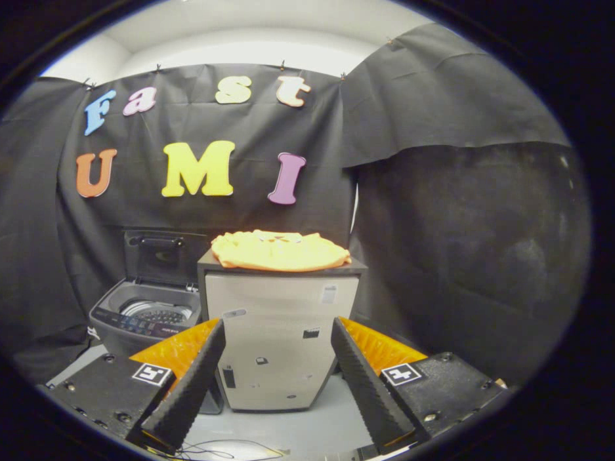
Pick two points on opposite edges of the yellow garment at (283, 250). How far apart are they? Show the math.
True size ≈ 31.1 cm
Endpoints: (211, 246), (349, 255)
Apparent size = sqrt((349 - 211)^2 + (255 - 246)^2) = 138 px
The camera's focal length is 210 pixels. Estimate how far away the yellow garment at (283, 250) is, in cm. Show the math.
Depth = focal length * true size / apparent size = 210 * 31.1 / 138 = 47.3 cm
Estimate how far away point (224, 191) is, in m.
0.971
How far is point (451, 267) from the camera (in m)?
0.474
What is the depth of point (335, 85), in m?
0.893
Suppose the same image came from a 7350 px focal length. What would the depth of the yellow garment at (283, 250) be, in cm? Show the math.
Depth = focal length * true size / apparent size = 7350 * 31.1 / 138 = 1656.4 cm
